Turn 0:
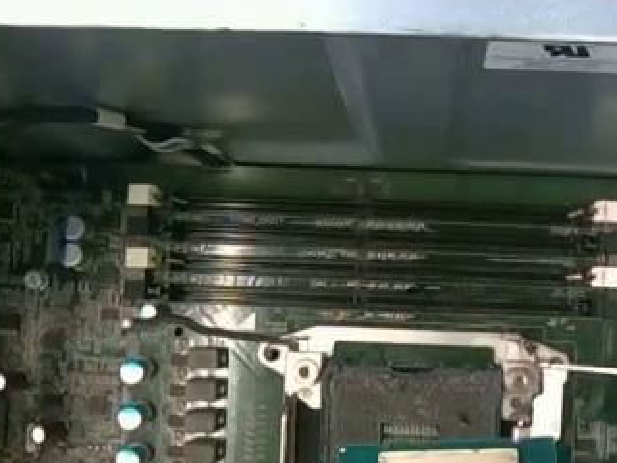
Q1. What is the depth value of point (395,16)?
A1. Approx. 0.110 m

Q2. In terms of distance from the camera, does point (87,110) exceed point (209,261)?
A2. Nope

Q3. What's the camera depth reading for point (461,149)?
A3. Approx. 0.227 m

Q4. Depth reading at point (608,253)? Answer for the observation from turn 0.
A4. Approx. 0.230 m

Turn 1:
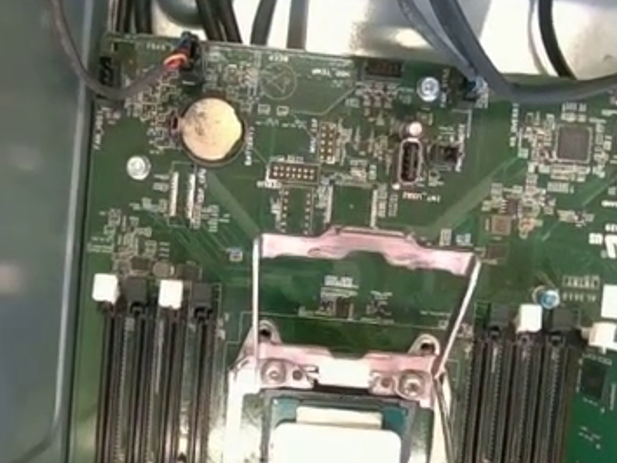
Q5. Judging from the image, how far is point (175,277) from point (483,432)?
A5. Approx. 0.117 m

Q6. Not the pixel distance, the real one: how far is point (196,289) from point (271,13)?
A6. Approx. 0.103 m

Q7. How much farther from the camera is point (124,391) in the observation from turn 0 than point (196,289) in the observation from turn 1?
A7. 0.045 m

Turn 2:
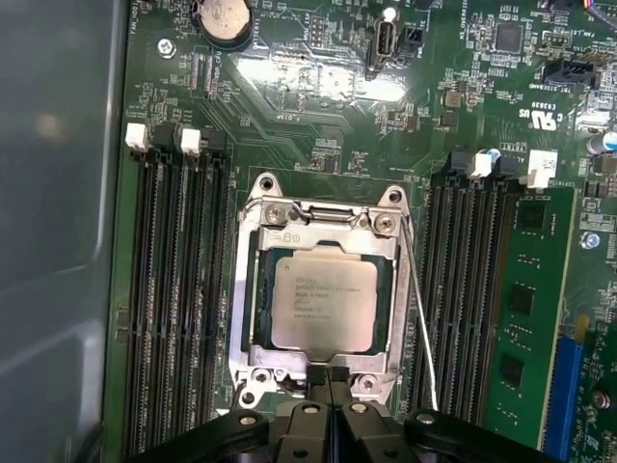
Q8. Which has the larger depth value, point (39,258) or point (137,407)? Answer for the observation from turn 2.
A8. Point (137,407)

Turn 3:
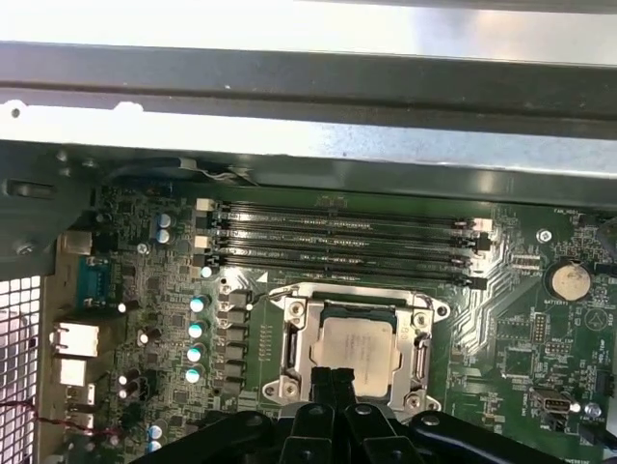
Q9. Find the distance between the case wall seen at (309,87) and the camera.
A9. Approx. 0.069 m

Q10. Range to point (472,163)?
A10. Approx. 0.069 m

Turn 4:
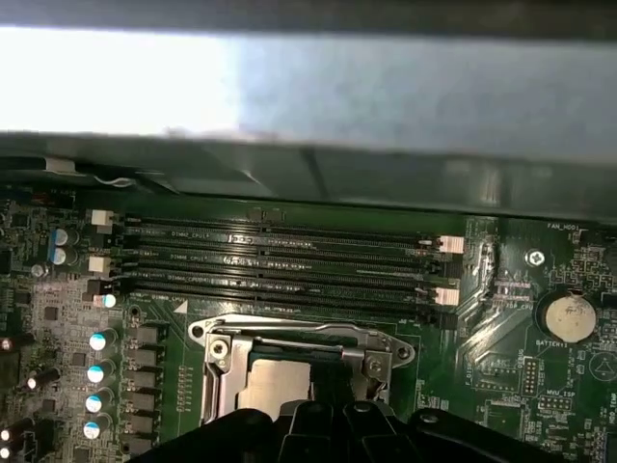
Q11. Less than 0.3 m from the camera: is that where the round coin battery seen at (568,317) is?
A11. Yep

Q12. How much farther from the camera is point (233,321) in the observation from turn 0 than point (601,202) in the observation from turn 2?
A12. 0.087 m

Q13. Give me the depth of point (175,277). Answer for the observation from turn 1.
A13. Approx. 0.234 m

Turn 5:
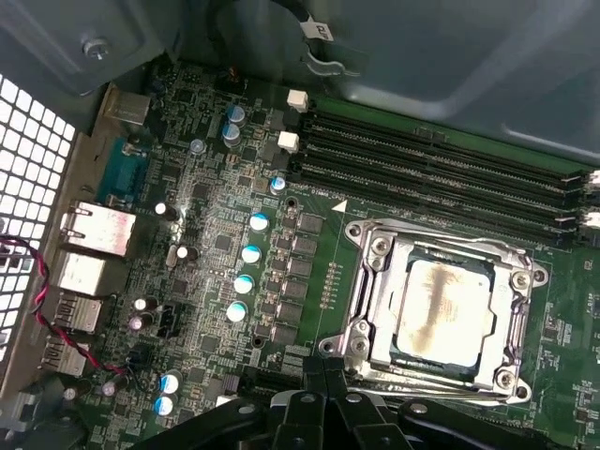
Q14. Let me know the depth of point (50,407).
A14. Approx. 0.151 m

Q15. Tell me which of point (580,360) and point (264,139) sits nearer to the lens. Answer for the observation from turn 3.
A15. Point (264,139)

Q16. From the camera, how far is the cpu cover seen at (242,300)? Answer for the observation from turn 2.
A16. Approx. 0.163 m

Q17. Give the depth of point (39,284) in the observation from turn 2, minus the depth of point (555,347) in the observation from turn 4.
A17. -0.045 m

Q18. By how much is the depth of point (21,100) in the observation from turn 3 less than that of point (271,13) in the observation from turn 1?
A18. 0.176 m

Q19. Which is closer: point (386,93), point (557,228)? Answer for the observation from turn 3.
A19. Point (386,93)

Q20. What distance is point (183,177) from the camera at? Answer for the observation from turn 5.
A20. Approx. 0.175 m

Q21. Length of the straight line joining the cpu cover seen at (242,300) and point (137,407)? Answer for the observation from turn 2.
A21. Approx. 0.065 m

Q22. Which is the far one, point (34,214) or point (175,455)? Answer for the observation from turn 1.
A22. Point (175,455)

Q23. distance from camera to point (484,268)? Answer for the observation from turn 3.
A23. Approx. 0.197 m

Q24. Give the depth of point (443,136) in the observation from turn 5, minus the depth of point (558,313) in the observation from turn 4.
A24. 0.027 m

